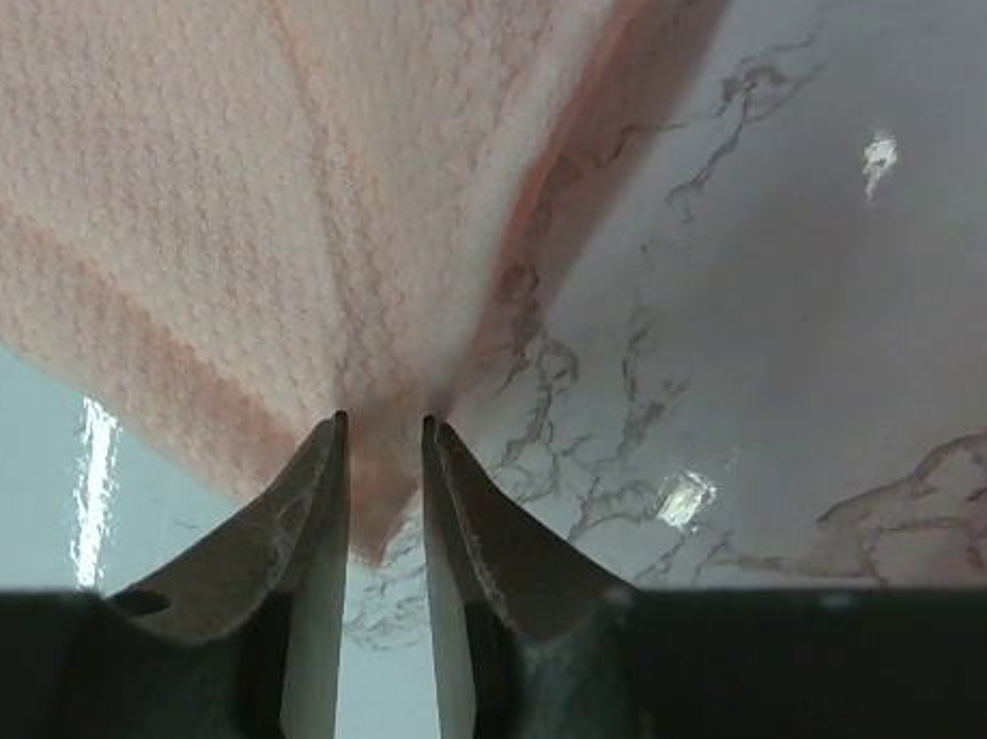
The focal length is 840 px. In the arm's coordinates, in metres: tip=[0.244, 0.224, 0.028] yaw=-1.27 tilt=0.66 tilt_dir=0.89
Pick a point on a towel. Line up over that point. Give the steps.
Towel: at (205, 91)
Spot straight below the gripper: (398, 425)
Offset right in the image ~ -0.039 m
Offset up in the image ~ 0.058 m
Image right, in the arm's axes = (cos(yaw), sin(yaw)) = (cos(-1.27), sin(-1.27)) = (0.296, -0.955)
Image up, in the arm's axes = (-sin(yaw), cos(yaw)) = (0.955, 0.296)
Move = offset right * image right + offset up * image up = -0.039 * (0.296, -0.955) + 0.058 * (0.955, 0.296) = (0.044, 0.054) m
Goal = tip + move = (0.244, 0.224) + (0.044, 0.054) = (0.288, 0.278) m
Distance to move = sqrt(0.044**2 + 0.054**2) = 0.070 m
Lined up already (within 0.02 m)? 0.070 >= 0.02, so no
